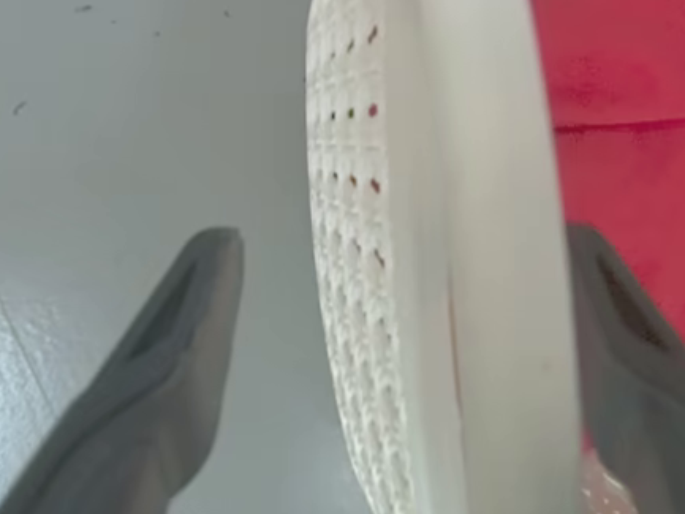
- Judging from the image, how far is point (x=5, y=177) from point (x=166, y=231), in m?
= 0.046
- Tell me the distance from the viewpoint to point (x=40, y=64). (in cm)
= 21.6
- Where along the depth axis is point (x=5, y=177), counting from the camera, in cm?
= 21.9
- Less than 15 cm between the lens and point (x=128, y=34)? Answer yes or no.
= no
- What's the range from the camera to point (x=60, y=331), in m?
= 0.223
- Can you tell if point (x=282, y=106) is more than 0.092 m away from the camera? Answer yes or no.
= yes
